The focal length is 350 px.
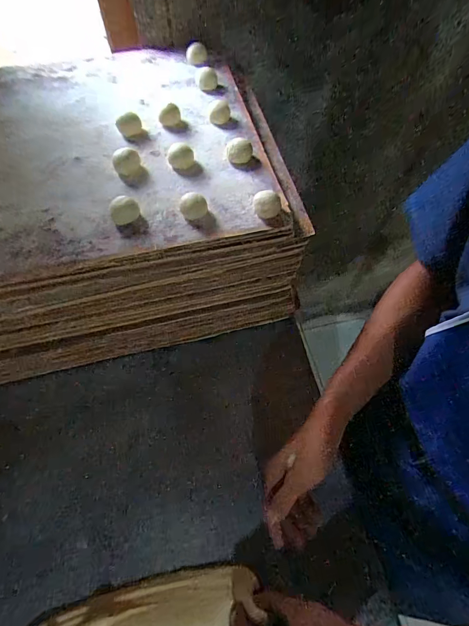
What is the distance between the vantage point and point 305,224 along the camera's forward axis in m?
0.442

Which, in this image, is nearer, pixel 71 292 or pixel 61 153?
pixel 71 292

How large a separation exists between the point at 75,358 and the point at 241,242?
31.0cm

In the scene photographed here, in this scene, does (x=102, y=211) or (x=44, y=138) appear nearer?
(x=102, y=211)

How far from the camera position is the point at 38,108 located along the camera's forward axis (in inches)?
20.72

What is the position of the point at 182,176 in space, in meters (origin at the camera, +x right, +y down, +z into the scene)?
(-0.067, -0.174, 0.452)

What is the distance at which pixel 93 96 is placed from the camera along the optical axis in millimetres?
558

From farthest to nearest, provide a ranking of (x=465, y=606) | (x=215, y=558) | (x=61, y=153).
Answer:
(x=61, y=153) > (x=215, y=558) > (x=465, y=606)

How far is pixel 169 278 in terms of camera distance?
1.447 ft

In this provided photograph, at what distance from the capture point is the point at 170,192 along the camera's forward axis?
0.438m

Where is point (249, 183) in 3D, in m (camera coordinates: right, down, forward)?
(0.020, -0.166, 0.452)

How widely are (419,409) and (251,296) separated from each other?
26.0cm

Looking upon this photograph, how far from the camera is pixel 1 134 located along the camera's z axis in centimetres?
49.2

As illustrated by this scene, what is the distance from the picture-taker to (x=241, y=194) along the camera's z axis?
0.439 meters

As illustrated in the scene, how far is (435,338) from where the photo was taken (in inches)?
16.25

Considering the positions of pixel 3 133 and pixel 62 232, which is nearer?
pixel 62 232

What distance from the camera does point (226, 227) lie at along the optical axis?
0.409 m

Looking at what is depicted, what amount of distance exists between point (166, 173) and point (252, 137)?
14.1 centimetres

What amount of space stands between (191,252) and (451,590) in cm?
44.1

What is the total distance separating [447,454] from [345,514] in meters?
0.137

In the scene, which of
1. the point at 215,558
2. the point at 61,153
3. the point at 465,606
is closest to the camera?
the point at 465,606

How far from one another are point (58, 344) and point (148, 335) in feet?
0.405

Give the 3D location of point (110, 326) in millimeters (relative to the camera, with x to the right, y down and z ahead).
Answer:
(-174, 18, 496)
